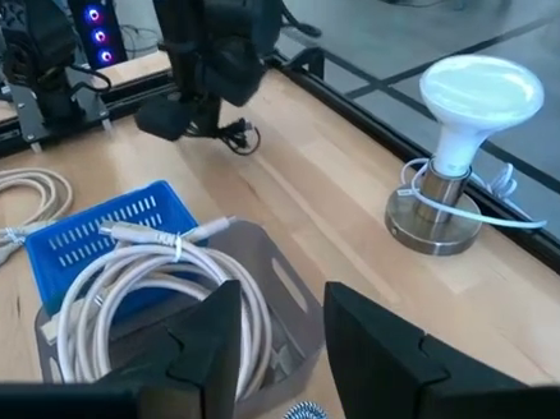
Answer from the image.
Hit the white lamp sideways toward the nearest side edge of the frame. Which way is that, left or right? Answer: Right.
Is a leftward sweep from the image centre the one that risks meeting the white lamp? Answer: No.
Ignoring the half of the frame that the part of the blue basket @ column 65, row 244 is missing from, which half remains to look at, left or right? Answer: Left.
